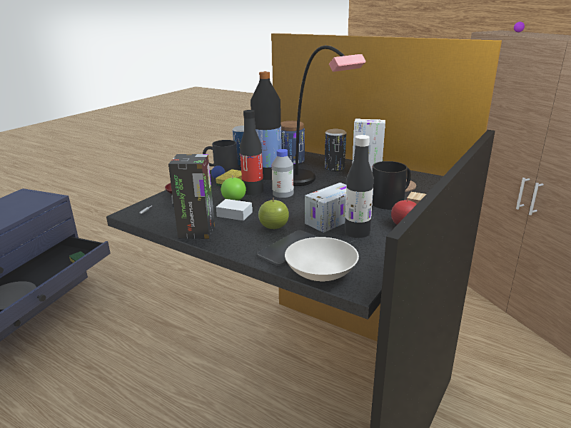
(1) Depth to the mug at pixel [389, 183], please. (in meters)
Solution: In this image, the depth of the mug at pixel [389, 183] is roughly 1.18 m.
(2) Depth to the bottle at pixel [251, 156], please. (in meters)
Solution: In this image, the depth of the bottle at pixel [251, 156] is roughly 1.26 m.
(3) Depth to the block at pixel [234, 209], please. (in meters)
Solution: In this image, the depth of the block at pixel [234, 209] is roughly 1.16 m.
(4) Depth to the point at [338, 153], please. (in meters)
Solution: In this image, the depth of the point at [338, 153] is roughly 1.45 m.
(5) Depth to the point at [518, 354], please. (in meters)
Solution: In this image, the depth of the point at [518, 354] is roughly 1.81 m.
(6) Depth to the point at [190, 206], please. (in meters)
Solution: In this image, the depth of the point at [190, 206] is roughly 1.05 m.
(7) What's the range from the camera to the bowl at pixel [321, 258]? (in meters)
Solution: From the look of it, the bowl at pixel [321, 258] is 0.98 m from the camera.
